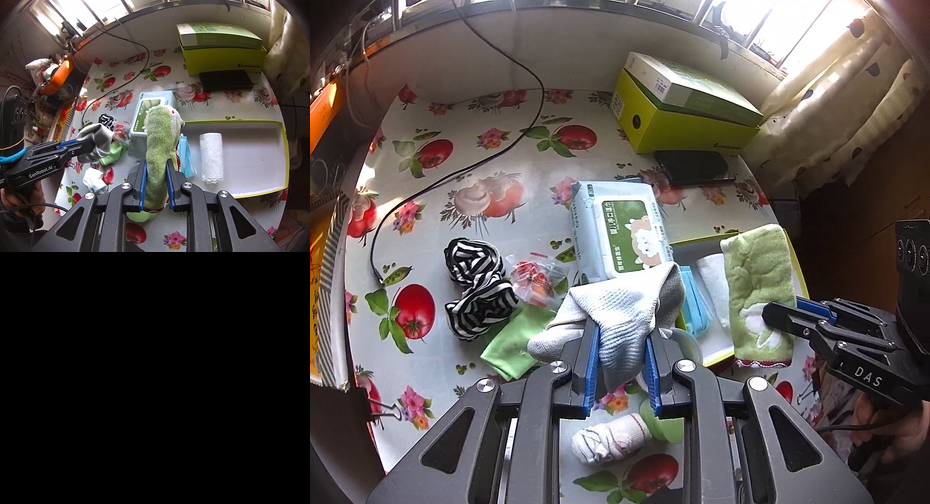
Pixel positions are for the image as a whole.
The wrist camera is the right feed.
Tell me the distance from the viewpoint to the light green cloth at (511, 341).
A) 393 millimetres
B) 210 millimetres
B
Compute the depth of the rolled white sock at (610, 442) in camera coordinates.
A) 684 millimetres
B) 181 millimetres
C) 93 millimetres
D) 352 millimetres
B
Please tell me the depth of the grey sock at (623, 310) as seen from the camera.
A) 107 millimetres
B) 63 millimetres
A
Give the 3D distance separating the grey sock at (623, 310) and the light green cloth at (511, 341).
A) 285 millimetres
B) 161 millimetres
B
